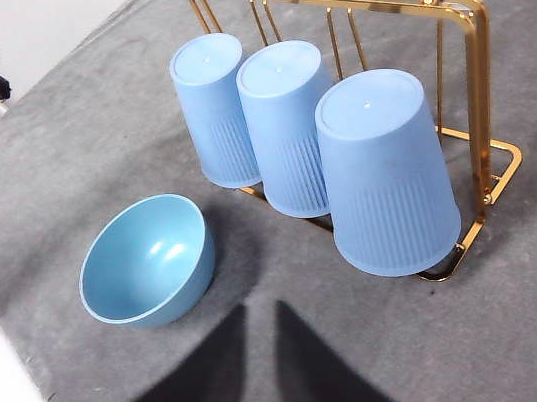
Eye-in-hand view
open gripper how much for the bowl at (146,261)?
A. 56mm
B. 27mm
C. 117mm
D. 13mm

C

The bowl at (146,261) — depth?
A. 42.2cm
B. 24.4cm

A

